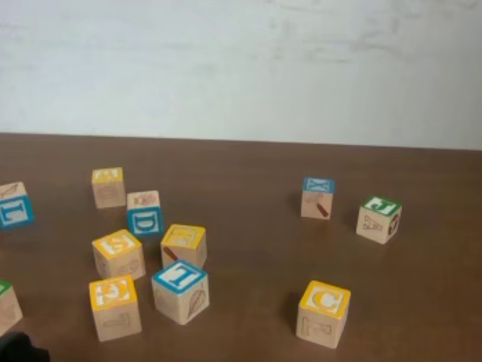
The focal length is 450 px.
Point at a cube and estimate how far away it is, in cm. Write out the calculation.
Location: (323, 306)
Edges: (313, 342), (331, 287)
Size in pixels = √((331 − 313)² + (342 − 287)²) = 58 px
Physical size ≈ 4.0 cm
Depth = focal length × physical size / size in pixels = 450 × 4.0 / 58 = 31.0 cm
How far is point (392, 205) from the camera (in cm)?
42.6
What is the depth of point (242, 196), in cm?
49.5
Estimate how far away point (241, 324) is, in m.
0.331
